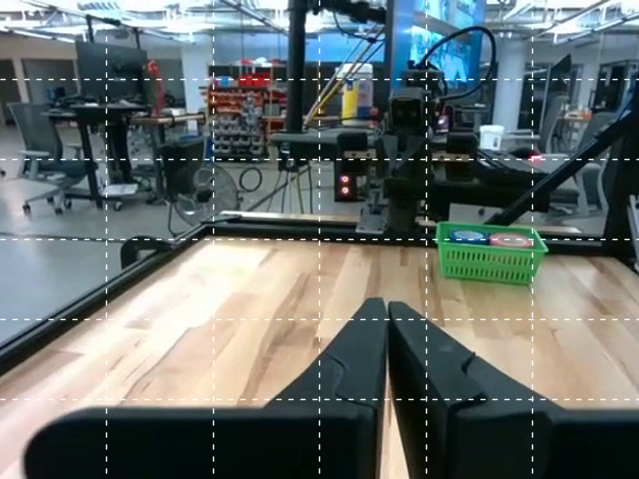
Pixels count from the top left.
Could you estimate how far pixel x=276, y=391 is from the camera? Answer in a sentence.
From where the picture was taken, pixel x=276, y=391 is about 369 millimetres away.
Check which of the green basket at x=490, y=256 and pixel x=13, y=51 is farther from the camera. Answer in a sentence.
Between the green basket at x=490, y=256 and pixel x=13, y=51, the greater distance from the camera belongs to pixel x=13, y=51.
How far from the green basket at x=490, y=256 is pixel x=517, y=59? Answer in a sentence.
The green basket at x=490, y=256 lies at a distance from pixel x=517, y=59 of about 3616 millimetres.
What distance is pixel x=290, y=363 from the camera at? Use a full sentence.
The distance between the camera and pixel x=290, y=363 comes out to 400 millimetres.
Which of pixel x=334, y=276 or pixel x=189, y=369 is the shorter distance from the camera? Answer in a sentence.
Of pixel x=334, y=276 and pixel x=189, y=369, the one in front from the camera's view is pixel x=189, y=369.
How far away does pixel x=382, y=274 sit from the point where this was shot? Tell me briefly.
The camera is separated from pixel x=382, y=274 by 588 millimetres.
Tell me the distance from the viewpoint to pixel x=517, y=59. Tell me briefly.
The z-distance from the camera to pixel x=517, y=59 is 3503 millimetres.
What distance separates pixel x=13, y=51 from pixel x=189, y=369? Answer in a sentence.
The real-world distance between pixel x=13, y=51 and pixel x=189, y=369 is approximately 5264 millimetres.
